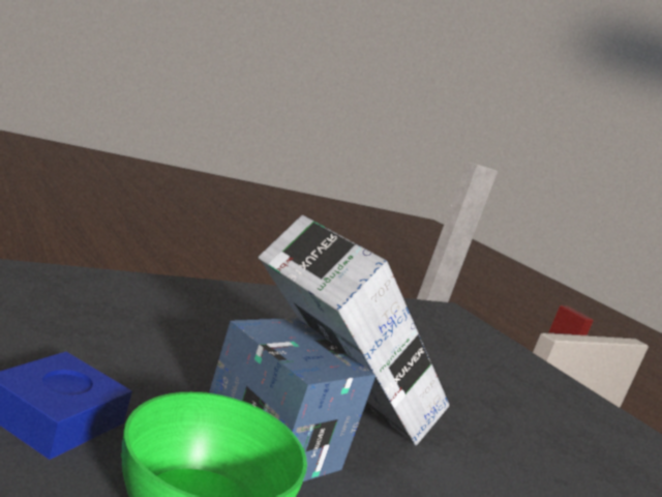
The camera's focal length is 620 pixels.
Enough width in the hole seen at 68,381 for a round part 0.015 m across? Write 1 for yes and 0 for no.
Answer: 1
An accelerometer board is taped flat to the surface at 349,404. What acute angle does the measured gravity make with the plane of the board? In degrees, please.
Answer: 0
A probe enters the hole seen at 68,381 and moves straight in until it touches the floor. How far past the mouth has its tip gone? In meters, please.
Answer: 0.003
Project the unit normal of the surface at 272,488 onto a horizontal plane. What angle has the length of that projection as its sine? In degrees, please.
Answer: 64
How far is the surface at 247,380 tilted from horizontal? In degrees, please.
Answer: 90
